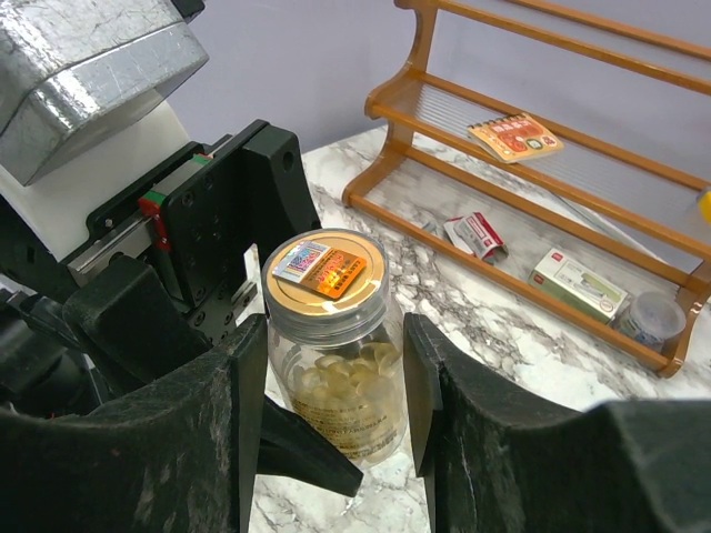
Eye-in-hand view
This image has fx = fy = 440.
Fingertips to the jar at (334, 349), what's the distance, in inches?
0.7 in

